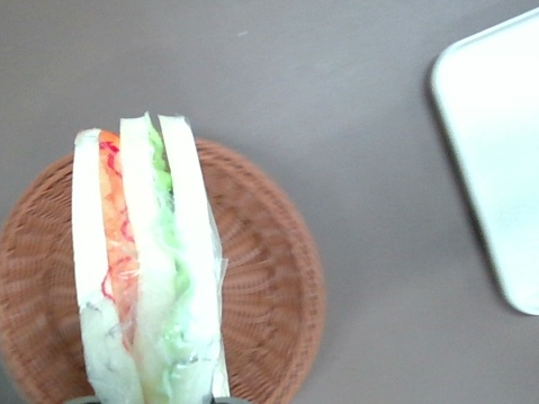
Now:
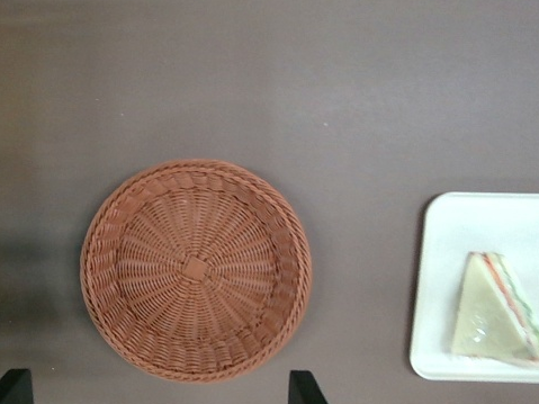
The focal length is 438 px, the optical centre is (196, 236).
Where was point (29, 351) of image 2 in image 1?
out of view
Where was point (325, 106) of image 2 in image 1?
[232, 11]
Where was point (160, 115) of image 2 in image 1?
[31, 118]
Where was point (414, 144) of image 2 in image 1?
[373, 5]
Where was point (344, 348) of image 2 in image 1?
[407, 318]
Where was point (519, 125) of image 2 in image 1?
out of view
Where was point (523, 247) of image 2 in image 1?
out of view
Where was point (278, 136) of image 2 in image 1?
[189, 77]
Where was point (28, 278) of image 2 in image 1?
out of view
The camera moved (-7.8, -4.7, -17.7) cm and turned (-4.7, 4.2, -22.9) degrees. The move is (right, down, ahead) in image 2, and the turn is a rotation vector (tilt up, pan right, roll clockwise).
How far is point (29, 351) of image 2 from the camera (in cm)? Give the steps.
Match in image 1: out of view, so can't triangulate
Depth ≈ 64.0 cm
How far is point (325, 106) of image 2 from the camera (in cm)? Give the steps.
Match in image 1: (232, 11)
Lens distortion: small
With the camera's turn undone = (232, 11) rotated by (4.7, -4.2, 22.9) degrees = (296, -6)
Parallax in y = -6 - 106 = -112 px
Pixels from centre = -6 - 236 = -242 px
Depth = (focal length * move down - pixels from centre * move ahead) / parallax = (438 * (-4.7) - (-242) * (-17.7)) / (-112) = (-2058.6 - 4283.4) / (-112) = -6342 / (-112) = 56.6 cm
